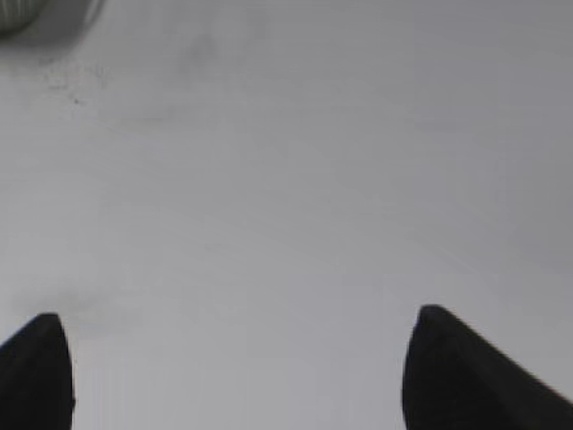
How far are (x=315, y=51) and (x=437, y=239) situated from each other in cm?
18.3

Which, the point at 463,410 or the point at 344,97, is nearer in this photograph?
the point at 463,410

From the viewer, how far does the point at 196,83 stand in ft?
1.529

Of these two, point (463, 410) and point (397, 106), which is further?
point (397, 106)

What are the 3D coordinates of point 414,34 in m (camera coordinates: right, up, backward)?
(0.100, 0.141, -0.517)

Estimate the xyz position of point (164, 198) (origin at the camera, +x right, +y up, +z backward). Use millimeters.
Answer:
(-77, 10, -401)

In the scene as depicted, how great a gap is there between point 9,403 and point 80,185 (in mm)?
330

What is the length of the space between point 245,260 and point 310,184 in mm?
72

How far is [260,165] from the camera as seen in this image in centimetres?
42.4

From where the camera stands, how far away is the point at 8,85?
1.470 ft

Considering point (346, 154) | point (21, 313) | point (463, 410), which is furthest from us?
point (346, 154)

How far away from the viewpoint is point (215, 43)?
19.42 inches

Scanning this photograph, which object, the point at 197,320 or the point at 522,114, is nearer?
the point at 197,320

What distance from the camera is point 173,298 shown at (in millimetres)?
360

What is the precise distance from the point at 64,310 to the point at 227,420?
109mm

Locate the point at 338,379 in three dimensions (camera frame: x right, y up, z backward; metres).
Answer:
(0.028, -0.087, -0.341)

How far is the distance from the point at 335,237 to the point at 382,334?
0.223ft

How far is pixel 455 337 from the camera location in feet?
0.347

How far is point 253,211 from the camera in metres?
0.401

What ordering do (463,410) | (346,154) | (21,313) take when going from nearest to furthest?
(463,410), (21,313), (346,154)

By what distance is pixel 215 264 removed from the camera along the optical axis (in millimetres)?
376

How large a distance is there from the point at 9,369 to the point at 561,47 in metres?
0.521

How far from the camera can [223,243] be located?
38.5cm
